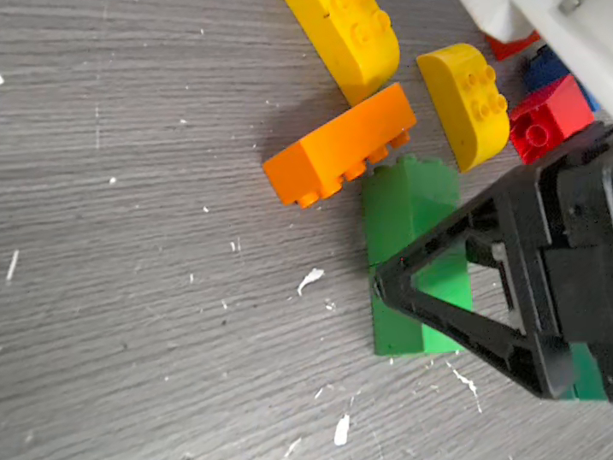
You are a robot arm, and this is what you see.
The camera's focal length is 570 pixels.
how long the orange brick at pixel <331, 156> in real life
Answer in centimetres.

Looks like 6.8 cm.

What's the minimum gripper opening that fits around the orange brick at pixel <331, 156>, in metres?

Approximately 0.026 m.

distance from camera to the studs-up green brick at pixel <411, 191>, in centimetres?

The studs-up green brick at pixel <411, 191> sits about 24.3 cm away.

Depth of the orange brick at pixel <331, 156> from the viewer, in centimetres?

Around 23.0 cm.

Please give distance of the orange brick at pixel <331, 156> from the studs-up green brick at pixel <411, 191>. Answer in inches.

I'd say 1.5 in.

